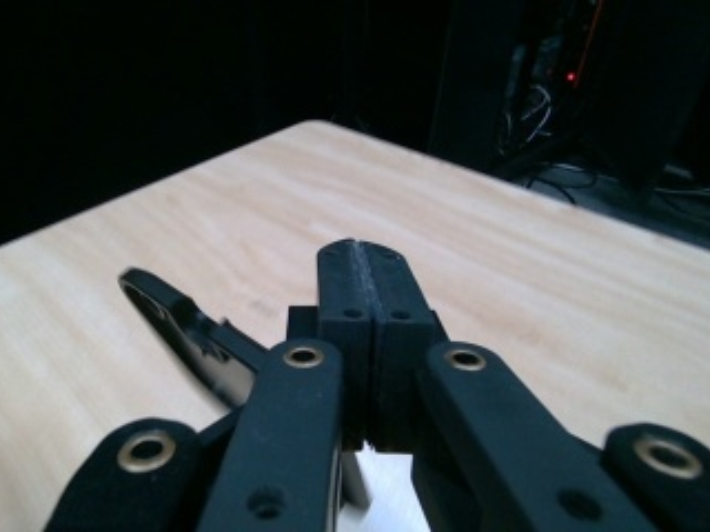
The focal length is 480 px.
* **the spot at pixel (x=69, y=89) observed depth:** 62.9cm
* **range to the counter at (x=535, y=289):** 36.9cm
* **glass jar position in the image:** not found
